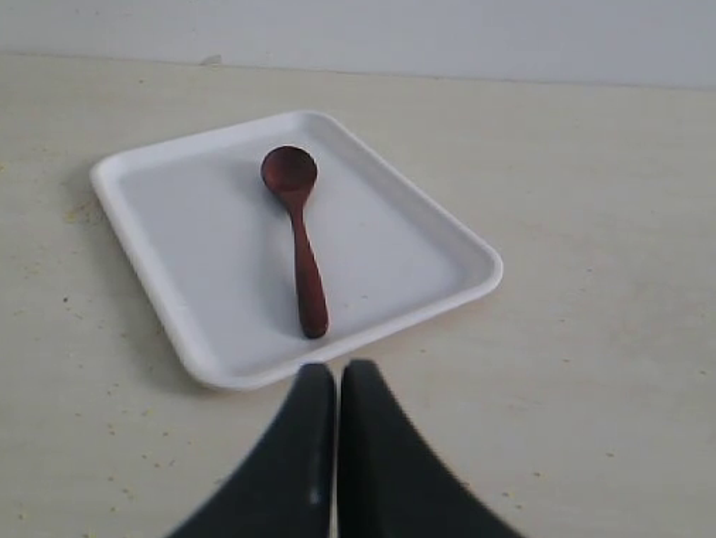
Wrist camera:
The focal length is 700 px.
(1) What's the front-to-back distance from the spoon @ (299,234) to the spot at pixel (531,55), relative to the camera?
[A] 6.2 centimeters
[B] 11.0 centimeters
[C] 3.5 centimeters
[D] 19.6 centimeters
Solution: [D] 19.6 centimeters
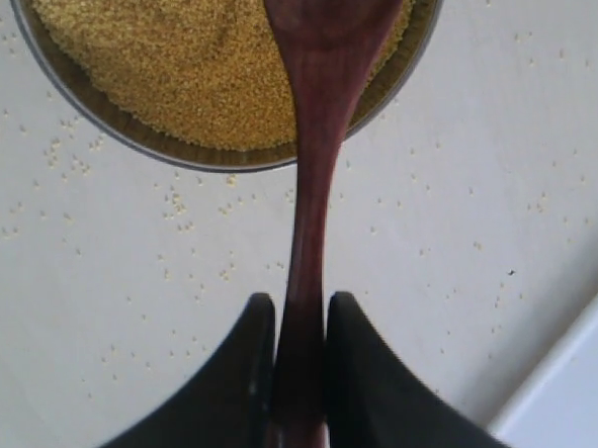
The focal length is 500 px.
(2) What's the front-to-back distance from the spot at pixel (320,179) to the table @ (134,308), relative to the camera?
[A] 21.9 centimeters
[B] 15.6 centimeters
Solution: [B] 15.6 centimeters
